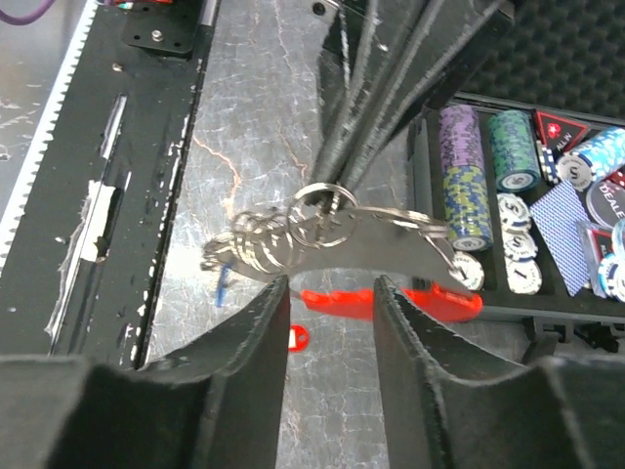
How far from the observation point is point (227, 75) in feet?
1.470

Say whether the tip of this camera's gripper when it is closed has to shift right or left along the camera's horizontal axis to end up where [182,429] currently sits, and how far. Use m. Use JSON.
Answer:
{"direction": "left", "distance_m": 0.023}

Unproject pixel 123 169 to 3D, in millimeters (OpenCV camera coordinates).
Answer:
(-171, -59, 393)

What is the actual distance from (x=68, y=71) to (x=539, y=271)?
0.479m

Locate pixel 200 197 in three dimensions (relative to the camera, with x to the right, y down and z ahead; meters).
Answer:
(-0.102, -0.034, 0.394)

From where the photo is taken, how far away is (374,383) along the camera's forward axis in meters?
0.352

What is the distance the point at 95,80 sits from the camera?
1.379ft

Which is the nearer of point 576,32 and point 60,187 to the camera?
point 60,187

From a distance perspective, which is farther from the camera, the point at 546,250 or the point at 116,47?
the point at 116,47

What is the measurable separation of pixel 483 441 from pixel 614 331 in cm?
36.9

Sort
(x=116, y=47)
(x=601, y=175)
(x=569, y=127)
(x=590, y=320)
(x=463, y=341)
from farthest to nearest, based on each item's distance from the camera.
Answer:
(x=116, y=47) → (x=569, y=127) → (x=601, y=175) → (x=590, y=320) → (x=463, y=341)

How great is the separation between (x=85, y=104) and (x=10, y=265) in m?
0.162

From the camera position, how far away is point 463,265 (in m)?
0.359

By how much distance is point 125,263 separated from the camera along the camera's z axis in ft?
1.192

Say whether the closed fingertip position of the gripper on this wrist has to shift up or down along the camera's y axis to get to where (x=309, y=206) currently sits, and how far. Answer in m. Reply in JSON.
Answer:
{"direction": "up", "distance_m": 0.027}

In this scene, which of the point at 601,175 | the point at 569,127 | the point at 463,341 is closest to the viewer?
the point at 463,341

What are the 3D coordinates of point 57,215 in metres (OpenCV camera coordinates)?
(-0.215, -0.016, 0.368)

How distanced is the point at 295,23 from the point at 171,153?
0.216 metres

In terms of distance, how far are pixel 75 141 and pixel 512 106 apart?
0.420m

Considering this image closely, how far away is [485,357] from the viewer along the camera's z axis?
7.7 cm

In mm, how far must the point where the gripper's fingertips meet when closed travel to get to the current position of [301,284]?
229

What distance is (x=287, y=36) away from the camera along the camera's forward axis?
478mm

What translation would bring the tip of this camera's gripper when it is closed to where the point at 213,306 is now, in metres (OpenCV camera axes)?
(-0.090, 0.043, 0.211)

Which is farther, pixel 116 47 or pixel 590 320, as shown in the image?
pixel 116 47

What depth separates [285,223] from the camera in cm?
14.5

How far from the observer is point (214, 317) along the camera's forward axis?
35.7 centimetres

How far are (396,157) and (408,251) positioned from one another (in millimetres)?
311
